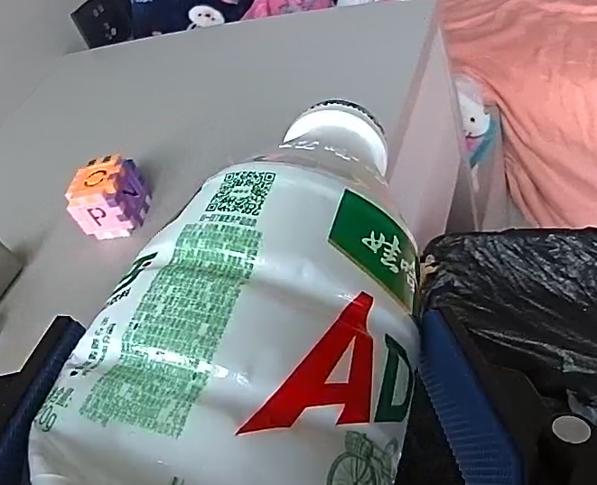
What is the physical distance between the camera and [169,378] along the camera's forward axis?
87mm

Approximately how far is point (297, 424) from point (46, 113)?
0.549 meters

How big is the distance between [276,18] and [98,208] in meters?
0.274

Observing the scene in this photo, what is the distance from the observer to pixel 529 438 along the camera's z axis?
0.253ft

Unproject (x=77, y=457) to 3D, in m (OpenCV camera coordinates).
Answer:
(-0.033, 0.034, 0.077)

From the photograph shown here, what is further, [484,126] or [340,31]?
[484,126]

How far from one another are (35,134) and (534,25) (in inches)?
31.21

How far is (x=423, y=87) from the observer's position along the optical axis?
39.2 centimetres

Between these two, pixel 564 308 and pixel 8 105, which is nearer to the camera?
pixel 564 308

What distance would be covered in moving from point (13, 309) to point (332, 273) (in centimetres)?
30.7

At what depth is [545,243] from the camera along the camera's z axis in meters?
0.347

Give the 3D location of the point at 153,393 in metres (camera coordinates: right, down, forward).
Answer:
(-0.023, 0.025, 0.085)

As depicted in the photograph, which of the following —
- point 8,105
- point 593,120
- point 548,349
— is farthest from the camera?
point 593,120

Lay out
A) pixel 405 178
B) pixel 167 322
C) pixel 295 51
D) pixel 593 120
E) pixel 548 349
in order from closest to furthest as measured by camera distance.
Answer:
pixel 167 322, pixel 405 178, pixel 548 349, pixel 295 51, pixel 593 120

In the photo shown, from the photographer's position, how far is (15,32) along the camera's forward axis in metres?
0.587

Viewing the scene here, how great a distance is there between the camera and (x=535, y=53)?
2.581ft

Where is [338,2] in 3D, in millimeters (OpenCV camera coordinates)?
(61, -339, 736)

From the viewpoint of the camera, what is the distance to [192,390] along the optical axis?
8.5cm

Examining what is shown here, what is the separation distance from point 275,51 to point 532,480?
0.433 metres

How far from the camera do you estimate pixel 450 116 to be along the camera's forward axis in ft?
1.562

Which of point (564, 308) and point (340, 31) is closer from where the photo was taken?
point (564, 308)

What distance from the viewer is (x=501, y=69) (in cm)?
79.1

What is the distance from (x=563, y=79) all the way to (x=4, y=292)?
0.783 metres
